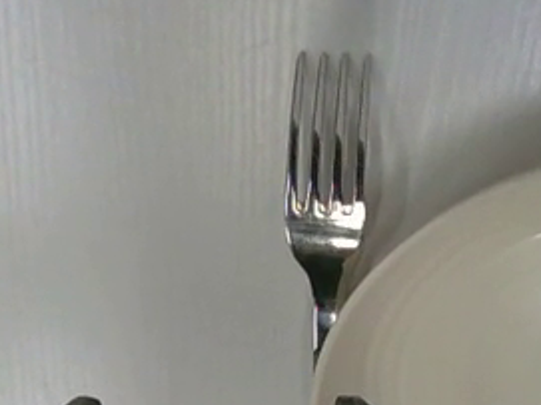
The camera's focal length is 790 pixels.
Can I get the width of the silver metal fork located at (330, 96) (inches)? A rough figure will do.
1 in
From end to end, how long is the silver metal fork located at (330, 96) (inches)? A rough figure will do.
4 in
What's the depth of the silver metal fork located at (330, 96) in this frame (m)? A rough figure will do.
0.23 m
